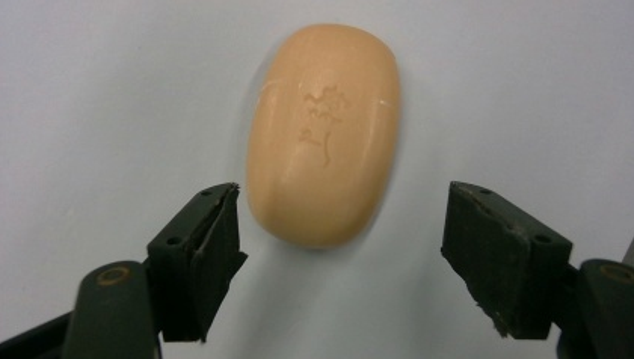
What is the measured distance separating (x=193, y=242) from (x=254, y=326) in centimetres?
9.6

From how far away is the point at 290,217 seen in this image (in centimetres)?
12.5

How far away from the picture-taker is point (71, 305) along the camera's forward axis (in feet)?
0.500

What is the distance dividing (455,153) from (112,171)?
0.161 m

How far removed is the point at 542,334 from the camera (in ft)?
0.218

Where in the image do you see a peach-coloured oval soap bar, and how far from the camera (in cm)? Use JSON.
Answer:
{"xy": [322, 135], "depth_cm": 12.2}

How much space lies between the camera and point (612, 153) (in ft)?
0.490

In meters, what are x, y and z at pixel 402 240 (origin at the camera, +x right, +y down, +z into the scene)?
(0.039, 0.028, 0.151)

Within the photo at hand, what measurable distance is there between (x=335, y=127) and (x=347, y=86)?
16 mm

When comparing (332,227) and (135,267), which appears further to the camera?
(332,227)

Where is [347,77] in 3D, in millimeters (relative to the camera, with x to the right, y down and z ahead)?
(12, -39, 124)

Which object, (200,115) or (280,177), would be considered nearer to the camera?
(280,177)

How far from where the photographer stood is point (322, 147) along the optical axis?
4.80 inches

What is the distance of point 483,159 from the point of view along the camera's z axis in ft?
0.496

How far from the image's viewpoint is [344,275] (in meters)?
0.151

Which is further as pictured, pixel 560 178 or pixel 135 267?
pixel 560 178

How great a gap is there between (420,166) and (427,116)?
24 millimetres

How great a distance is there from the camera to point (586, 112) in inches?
5.92
